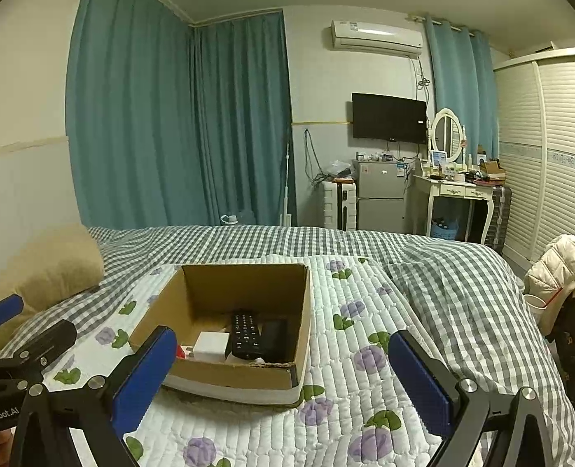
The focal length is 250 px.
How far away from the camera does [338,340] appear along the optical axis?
1.162ft

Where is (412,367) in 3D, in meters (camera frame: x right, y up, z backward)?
(0.047, -0.049, -0.077)

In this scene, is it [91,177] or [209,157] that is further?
[209,157]

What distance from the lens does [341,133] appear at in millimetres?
2189

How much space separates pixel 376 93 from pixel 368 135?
44.5 cm

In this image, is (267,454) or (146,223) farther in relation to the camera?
(146,223)

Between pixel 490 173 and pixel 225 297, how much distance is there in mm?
2501

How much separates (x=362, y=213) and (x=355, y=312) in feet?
5.68

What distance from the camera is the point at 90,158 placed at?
97.7 centimetres

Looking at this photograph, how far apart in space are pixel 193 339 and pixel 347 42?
8.253ft

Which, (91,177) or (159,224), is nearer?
(91,177)

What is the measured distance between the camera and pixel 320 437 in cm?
22.1

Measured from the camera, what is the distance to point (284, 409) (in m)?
0.27

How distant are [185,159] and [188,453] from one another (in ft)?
7.34

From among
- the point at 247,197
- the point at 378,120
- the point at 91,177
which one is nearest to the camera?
the point at 91,177

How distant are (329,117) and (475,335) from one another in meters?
2.28

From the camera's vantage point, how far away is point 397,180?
1.95 metres

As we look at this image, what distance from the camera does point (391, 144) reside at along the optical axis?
214.8 cm

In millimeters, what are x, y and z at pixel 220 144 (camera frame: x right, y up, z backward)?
(-661, 892, -2364)

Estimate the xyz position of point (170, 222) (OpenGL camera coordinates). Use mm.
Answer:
(-890, 96, -1802)

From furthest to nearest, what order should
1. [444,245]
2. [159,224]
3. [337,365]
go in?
[159,224] > [444,245] > [337,365]

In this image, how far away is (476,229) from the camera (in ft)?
6.72

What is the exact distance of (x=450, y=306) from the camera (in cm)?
28.1
